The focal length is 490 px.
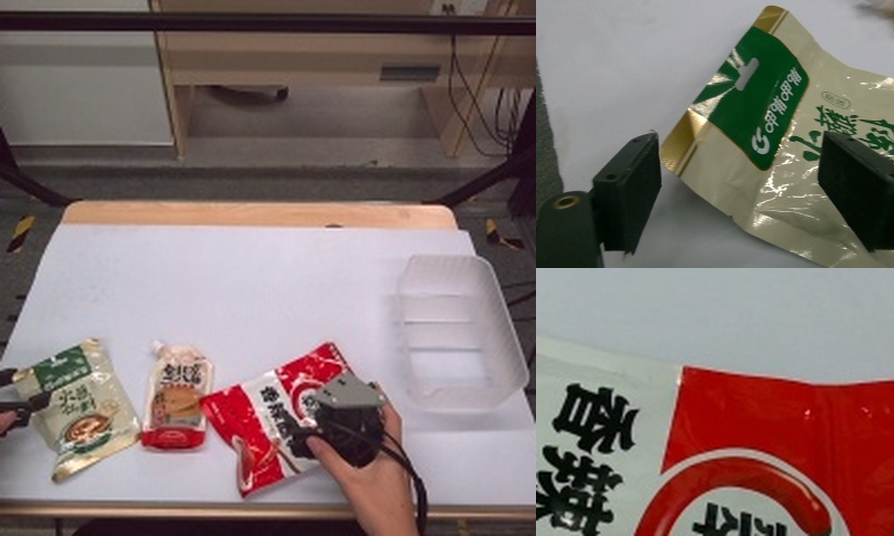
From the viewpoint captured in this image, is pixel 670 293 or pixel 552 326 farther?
pixel 670 293

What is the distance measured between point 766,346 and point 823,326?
31mm

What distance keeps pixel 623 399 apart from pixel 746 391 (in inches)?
1.80

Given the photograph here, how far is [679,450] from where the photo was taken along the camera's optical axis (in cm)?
15.9

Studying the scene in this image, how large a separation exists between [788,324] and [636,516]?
4.48 inches

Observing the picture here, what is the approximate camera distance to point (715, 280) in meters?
0.228

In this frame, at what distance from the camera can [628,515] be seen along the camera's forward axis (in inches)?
5.46

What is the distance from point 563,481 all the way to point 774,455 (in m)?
0.069

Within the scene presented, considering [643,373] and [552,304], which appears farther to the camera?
[552,304]

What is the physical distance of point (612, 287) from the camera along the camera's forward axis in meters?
0.215

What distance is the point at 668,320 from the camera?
20.5 cm

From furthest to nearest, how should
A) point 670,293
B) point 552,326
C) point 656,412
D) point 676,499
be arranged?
point 670,293, point 552,326, point 656,412, point 676,499

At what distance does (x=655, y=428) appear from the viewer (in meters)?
0.164

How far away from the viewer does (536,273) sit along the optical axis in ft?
0.700

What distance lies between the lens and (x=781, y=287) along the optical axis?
0.758 ft

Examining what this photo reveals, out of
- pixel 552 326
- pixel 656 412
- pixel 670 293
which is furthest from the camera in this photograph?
pixel 670 293

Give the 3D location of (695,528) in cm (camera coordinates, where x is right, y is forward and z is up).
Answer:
(-0.6, 13.9, -3.7)

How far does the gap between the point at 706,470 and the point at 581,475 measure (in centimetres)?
3.9

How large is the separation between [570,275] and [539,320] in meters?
0.032

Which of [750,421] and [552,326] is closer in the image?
[750,421]

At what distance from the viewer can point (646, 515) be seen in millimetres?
140

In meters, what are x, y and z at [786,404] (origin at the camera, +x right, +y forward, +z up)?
(0.025, 0.179, -0.001)

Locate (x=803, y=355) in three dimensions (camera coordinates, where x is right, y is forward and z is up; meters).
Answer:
(0.035, 0.202, 0.018)
